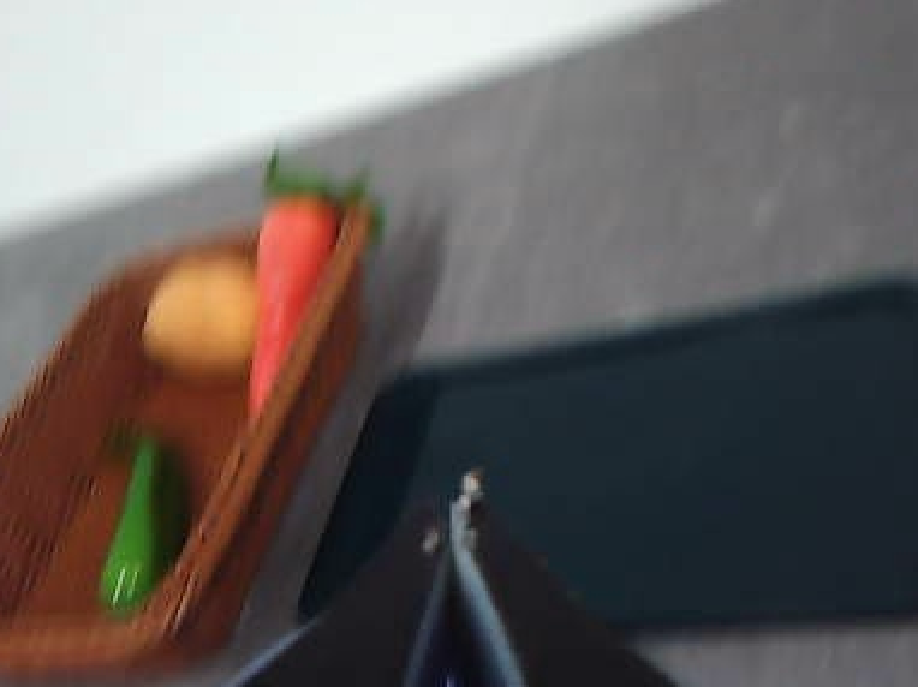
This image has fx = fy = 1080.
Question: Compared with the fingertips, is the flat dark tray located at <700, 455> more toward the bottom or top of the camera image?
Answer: top

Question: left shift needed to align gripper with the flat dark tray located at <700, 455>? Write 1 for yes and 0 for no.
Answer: 0

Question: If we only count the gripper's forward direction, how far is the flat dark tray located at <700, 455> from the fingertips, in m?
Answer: 0.270 meters

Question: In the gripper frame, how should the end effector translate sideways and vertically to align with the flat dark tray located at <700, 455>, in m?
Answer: right by 0.097 meters, down by 0.131 meters

